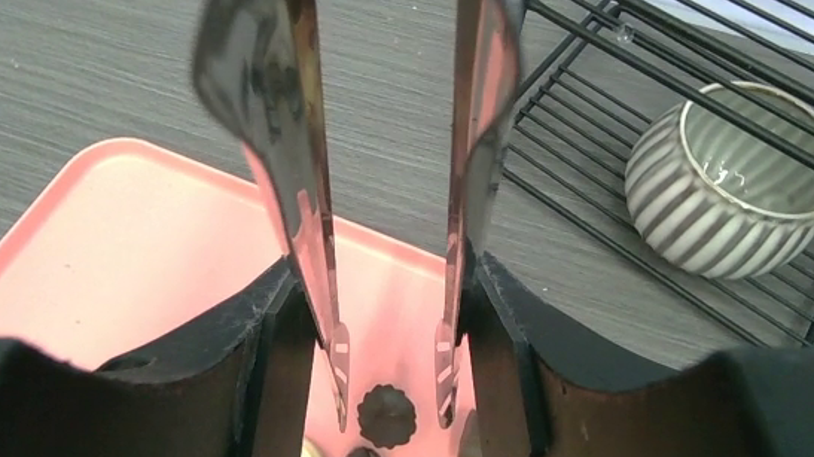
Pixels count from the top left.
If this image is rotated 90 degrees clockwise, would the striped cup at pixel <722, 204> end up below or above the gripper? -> below
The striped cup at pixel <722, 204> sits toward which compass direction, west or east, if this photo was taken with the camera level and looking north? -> east
